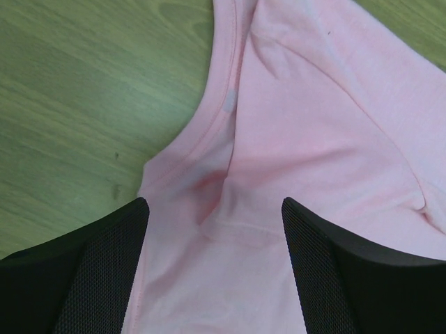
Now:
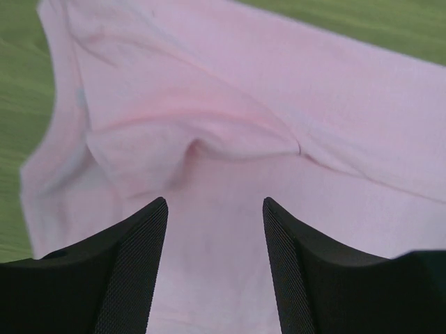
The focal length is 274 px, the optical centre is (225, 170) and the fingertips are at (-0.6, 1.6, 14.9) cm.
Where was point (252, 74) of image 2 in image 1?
[402, 120]
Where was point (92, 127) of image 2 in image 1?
[235, 139]
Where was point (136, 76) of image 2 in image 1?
[294, 94]
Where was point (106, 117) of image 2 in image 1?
[252, 132]
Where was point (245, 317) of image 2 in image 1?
out of view
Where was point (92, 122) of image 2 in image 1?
[237, 132]
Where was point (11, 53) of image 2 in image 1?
[166, 31]
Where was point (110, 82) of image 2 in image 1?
[267, 93]
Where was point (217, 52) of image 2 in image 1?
[377, 89]
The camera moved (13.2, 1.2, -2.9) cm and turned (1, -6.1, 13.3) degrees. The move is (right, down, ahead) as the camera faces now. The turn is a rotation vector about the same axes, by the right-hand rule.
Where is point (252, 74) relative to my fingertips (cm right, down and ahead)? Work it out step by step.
Same point in image 1: (402, 120)
Lens distortion: small
Corrected for the turn = (402, 120) rotated by (-1, 6.1, -13.3) degrees = (428, 76)
Shift in x = 428 - 252 = 176 px
Pixels from centre = 428 - 225 = 203 px
Depth = (focal length × move right - pixels from centre × move ahead) / shift = (274 × 13.2 - 203 × (-2.9)) / 176 = (3616.8 - (-588.7)) / 176 = 4205.5 / 176 = 23.9 cm
Right of the camera = (x - centre x) × depth / focal length = (252 - 225) × 23.9 / 274 = 2.4 cm
Down from the camera = (y - centre y) × depth / focal length = (74 - 170) × 23.9 / 274 = -8.4 cm
From the fingertips = (right, down, depth) - fingertips = (2.4, -8.4, 23.9) - (-0.6, 1.6, 14.9) = (3.0, -10.0, 9.0) cm
Between the fingers? no
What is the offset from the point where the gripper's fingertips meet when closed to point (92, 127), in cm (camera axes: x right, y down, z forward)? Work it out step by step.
Same point in image 1: (235, 139)
Lens distortion: small
Corrected for the turn = (235, 139) rotated by (-1, 6.1, -13.3) degrees = (257, 139)
Shift in x = 257 - 92 = 165 px
Pixels from centre = 257 - 225 = 32 px
Depth = (focal length × move right - pixels from centre × move ahead) / shift = (274 × 13.2 - 32 × (-2.9)) / 165 = (3616.8 - (-92.8)) / 165 = 3709.6 / 165 = 22.5 cm
Right of the camera = (x - centre x) × depth / focal length = (92 - 225) × 22.5 / 274 = -10.9 cm
Down from the camera = (y - centre y) × depth / focal length = (127 - 170) × 22.5 / 274 = -3.5 cm
From the fingertips = (right, down, depth) - fingertips = (-10.9, -3.5, 22.5) - (-0.6, 1.6, 14.9) = (-10.3, -5.1, 7.6) cm
Between the fingers? no
